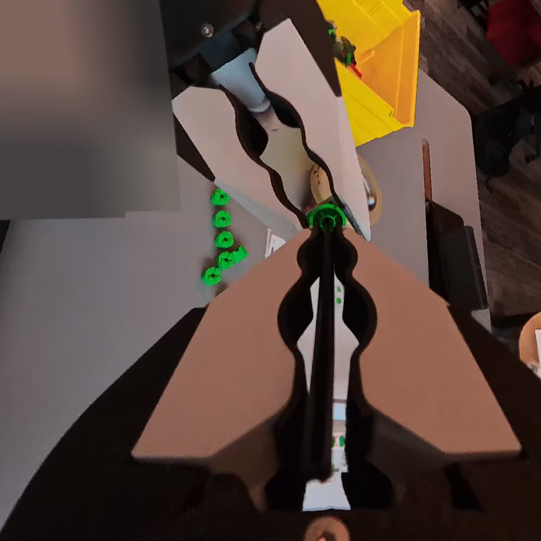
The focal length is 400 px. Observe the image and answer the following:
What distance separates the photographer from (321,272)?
0.126 metres

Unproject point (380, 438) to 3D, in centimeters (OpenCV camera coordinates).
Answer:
(2.0, 2.9, 6.8)

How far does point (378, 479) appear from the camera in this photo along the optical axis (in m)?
0.381

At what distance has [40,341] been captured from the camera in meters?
0.315

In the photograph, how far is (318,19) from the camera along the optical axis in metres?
0.169

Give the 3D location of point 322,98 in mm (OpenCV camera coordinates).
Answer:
(24, -75, 170)

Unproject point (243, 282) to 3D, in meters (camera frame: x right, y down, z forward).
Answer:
(-0.006, 0.003, 0.107)

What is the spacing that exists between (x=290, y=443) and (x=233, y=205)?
36.7 centimetres

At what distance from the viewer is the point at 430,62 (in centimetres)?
221.5

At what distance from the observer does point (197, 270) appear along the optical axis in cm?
38.8

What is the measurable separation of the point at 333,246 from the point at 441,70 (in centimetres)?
266.4

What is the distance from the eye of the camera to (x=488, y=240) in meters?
2.156

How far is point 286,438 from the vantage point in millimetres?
73

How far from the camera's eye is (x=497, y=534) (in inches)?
1.86

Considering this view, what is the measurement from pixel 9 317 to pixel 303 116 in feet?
0.830
